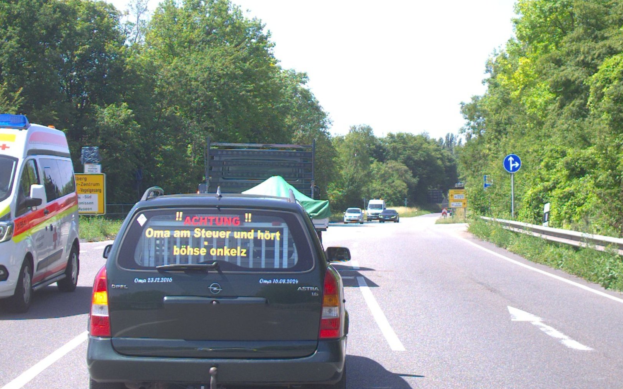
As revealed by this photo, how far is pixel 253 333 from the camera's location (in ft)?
25.8

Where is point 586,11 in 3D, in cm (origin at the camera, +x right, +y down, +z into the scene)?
(1028, -678, 4963)

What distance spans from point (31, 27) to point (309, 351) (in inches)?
2362

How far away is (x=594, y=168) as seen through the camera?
138ft

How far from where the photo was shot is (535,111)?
62569 millimetres

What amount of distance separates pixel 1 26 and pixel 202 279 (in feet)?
203

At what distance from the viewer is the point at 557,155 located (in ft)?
147

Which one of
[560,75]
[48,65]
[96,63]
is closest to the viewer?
[560,75]

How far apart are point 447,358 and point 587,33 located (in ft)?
127

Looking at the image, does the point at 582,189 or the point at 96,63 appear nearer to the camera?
the point at 582,189

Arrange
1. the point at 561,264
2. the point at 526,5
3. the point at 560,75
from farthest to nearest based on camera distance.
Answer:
the point at 526,5 → the point at 560,75 → the point at 561,264

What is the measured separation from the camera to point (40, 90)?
226ft

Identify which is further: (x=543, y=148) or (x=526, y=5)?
(x=526, y=5)

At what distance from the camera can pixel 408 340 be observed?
1335cm

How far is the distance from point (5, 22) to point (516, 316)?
5499cm

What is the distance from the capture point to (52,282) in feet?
53.6

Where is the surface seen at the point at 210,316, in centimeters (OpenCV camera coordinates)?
(-60, 72, 782)

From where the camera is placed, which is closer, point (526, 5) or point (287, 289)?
point (287, 289)

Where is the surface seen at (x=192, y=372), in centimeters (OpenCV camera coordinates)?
(-71, 104, 782)

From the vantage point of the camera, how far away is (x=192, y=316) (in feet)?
25.9

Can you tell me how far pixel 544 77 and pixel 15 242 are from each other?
153 feet

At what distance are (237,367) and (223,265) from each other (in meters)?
0.78

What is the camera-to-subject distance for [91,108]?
76793 millimetres
